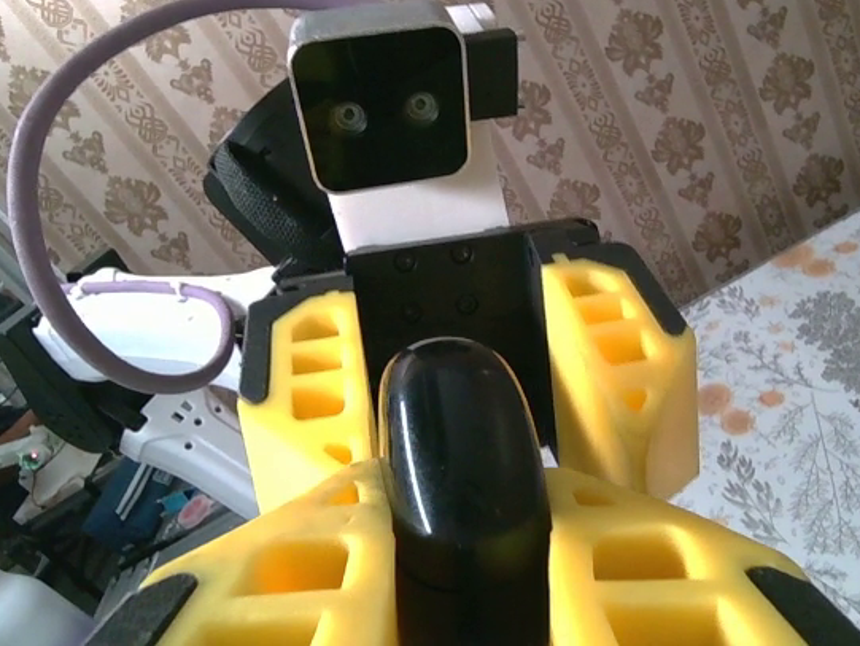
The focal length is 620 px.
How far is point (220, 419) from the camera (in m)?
0.457
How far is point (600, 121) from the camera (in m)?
0.712
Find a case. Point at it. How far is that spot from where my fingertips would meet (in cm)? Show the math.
Where the fingertips would meet: at (470, 500), depth: about 9.3 cm
Case: at (455, 424), depth: about 7.7 cm
Forward = object depth - fingertip depth = 7.7 - 9.3 = -1.6 cm
Right of the fingertips: about -0.2 cm
Down from the fingertips: about -1.6 cm
Distance = sqrt(forward^2 + right^2 + down^2) = sqrt((-1.6)^2 + (-0.2)^2 + (-1.6)^2) = 2.3 cm
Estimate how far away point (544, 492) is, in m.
0.075
